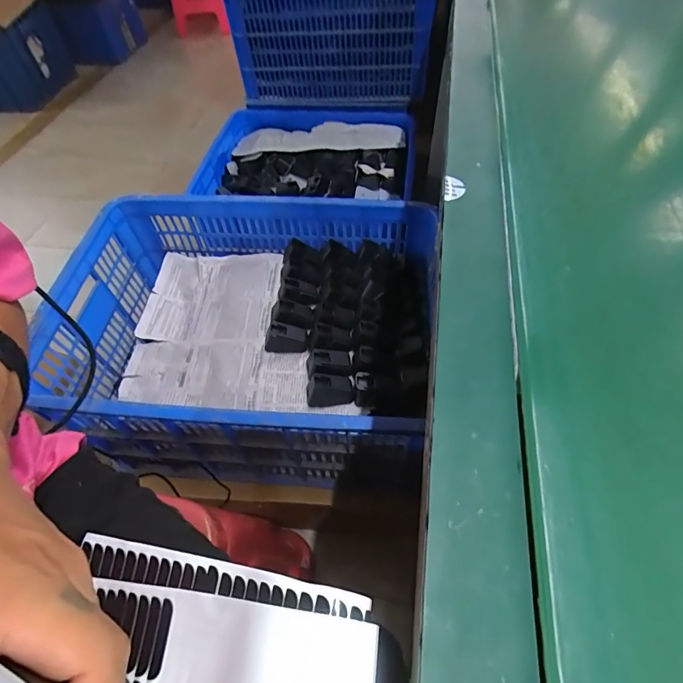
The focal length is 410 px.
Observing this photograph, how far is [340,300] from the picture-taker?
0.744 metres

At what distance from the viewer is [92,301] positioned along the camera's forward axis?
713 millimetres

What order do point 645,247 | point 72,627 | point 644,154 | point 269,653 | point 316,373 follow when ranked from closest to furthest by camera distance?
point 72,627 → point 269,653 → point 316,373 → point 644,154 → point 645,247

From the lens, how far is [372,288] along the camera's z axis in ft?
2.216

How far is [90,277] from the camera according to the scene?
696 millimetres

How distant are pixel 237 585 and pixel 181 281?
0.646 meters

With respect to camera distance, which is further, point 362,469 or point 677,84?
point 677,84

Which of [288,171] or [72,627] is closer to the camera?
[72,627]

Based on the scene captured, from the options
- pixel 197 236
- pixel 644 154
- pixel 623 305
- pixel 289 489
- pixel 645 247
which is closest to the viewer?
pixel 289 489

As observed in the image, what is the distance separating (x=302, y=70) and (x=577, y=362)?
1.608m

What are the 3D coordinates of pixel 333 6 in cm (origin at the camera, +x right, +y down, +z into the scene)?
(-2.2, -97.2, 119.9)

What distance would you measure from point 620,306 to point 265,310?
4.764ft

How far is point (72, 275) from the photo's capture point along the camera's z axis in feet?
2.138

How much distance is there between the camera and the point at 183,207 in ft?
2.514

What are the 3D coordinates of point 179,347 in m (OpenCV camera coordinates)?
(-0.271, 0.009, 0.693)

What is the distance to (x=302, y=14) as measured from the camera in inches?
48.70

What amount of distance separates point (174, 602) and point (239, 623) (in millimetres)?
52

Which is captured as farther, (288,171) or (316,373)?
(288,171)

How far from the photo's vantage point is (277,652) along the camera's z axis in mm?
196

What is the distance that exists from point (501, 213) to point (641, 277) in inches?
55.22

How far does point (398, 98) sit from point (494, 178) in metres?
1.084

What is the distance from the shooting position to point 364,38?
1.230 meters

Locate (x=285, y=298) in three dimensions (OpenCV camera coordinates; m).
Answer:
(-0.094, -0.073, 0.692)
